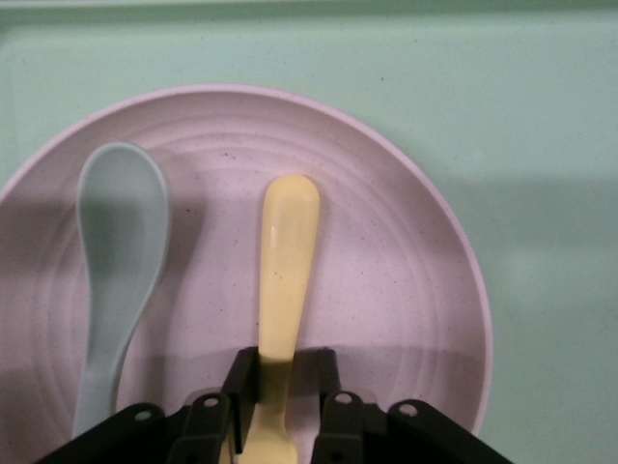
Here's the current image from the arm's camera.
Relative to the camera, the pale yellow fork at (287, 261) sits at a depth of 6in.
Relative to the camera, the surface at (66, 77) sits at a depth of 6in.
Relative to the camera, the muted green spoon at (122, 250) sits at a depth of 6in.
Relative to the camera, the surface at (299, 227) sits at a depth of 6in.
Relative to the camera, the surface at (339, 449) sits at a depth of 3in.
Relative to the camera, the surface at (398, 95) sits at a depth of 6in.
